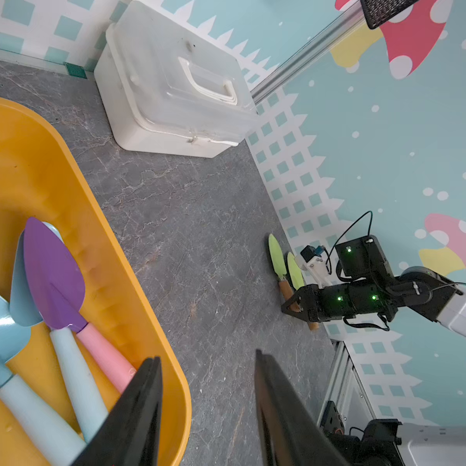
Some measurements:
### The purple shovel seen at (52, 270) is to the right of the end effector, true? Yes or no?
no

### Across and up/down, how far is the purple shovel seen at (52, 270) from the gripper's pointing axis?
left 15.3 cm, down 6.7 cm

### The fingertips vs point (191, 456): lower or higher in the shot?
higher

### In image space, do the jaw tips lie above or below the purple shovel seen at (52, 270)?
below

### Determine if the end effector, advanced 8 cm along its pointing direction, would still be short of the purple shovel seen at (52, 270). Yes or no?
yes

